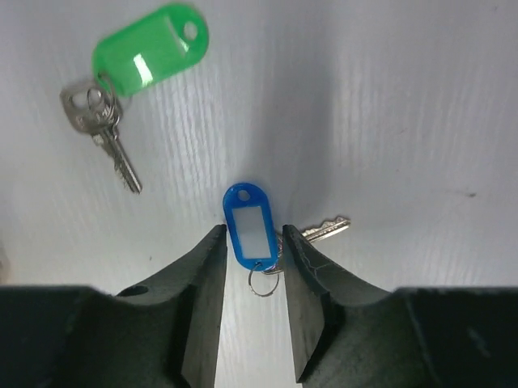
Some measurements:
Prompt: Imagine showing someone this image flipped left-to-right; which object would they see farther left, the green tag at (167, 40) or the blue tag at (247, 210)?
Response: The blue tag.

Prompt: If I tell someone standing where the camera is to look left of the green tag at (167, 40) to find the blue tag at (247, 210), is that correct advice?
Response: No.

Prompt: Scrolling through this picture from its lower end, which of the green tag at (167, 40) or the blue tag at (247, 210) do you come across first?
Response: The blue tag.

